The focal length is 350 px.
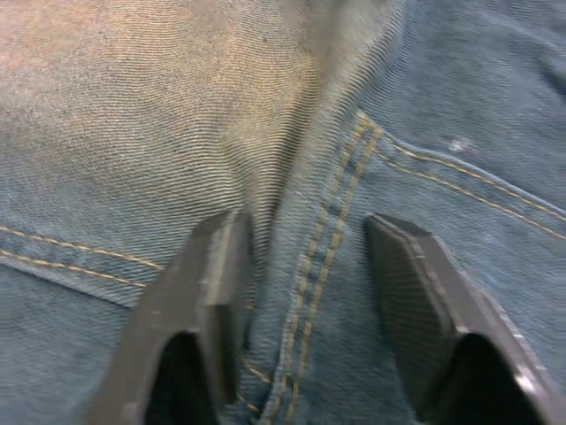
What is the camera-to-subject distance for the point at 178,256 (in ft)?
0.235

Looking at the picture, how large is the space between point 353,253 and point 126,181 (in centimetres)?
6.8

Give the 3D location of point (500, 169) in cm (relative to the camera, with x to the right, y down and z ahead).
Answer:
(6.9, -1.3, 10.9)

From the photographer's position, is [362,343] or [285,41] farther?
[285,41]

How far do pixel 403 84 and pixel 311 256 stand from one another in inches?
2.68

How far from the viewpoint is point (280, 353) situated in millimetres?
83

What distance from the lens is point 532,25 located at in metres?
0.125

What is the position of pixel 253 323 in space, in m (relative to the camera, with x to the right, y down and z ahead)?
(-0.007, 0.027, 0.086)

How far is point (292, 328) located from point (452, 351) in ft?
0.123

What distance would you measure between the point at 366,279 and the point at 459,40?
0.313 ft

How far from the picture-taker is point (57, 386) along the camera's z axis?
82 mm

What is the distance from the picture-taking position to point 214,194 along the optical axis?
101mm

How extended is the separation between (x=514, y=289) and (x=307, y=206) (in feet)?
0.210

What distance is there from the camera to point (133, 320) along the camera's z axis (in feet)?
0.200

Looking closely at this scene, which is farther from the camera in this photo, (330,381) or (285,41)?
(285,41)

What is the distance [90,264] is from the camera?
92mm

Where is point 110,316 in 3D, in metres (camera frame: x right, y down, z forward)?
(-0.044, 0.027, 0.089)

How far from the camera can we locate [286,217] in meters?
0.095

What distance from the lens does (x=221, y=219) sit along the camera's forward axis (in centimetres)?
8.7

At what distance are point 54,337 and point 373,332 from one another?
0.080 meters

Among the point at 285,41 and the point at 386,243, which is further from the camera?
the point at 285,41
